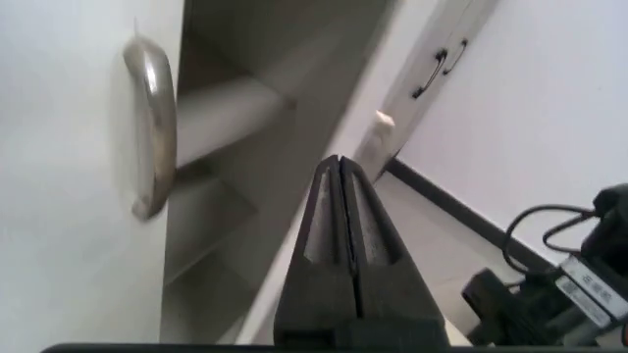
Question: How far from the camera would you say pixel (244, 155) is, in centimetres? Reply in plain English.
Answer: In camera coordinates, pixel (244, 155) has a depth of 49.9 centimetres.

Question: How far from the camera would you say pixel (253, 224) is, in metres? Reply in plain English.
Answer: Pixel (253, 224) sits 0.556 metres from the camera.

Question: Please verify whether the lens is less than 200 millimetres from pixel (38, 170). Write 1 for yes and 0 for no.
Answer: 1

